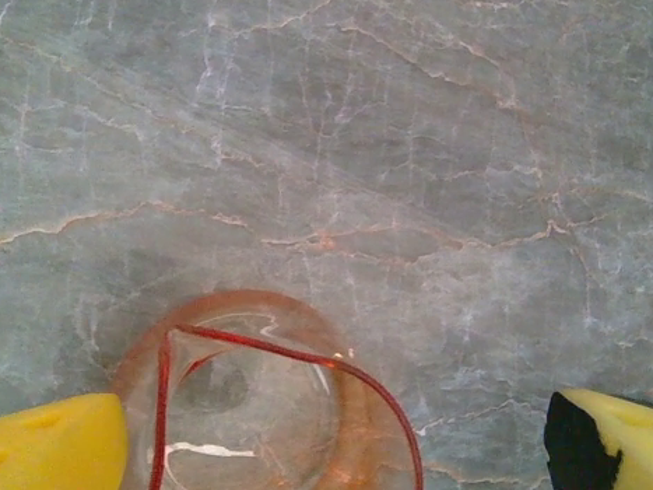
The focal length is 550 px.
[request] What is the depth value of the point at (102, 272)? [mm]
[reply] 213 millimetres
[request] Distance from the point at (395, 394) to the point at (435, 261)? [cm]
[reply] 6.3 centimetres
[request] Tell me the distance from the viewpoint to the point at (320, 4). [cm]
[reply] 24.8 centimetres
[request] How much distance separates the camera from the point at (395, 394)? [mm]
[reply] 250 millimetres
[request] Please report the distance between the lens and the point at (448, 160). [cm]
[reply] 26.5 centimetres
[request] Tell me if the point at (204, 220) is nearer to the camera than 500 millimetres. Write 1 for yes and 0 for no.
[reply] 1
